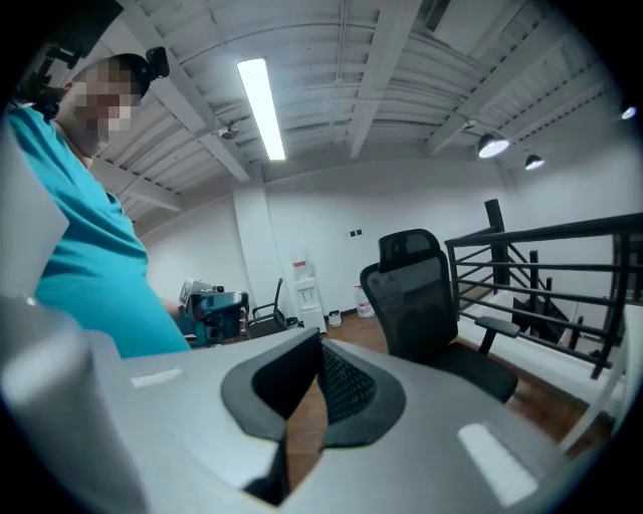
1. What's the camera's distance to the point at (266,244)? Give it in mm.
2653 mm
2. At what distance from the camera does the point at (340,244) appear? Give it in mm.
2728 mm
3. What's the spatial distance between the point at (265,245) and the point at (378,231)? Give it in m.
2.067 m
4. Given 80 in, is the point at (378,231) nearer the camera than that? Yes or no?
No
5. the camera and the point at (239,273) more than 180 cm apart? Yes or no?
Yes
